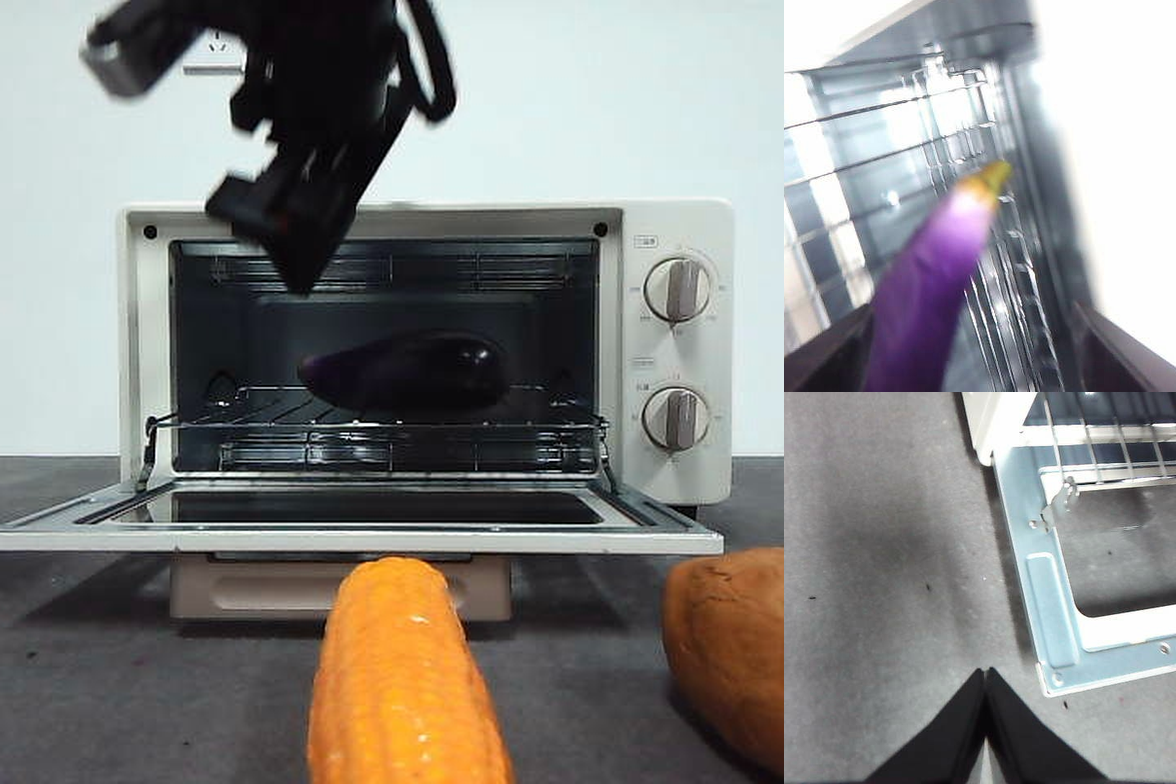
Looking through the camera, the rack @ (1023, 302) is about 326 mm away.
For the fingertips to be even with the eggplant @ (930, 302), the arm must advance 50 mm.
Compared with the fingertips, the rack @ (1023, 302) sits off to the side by 37 mm to the right.
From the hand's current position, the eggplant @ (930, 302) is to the left.
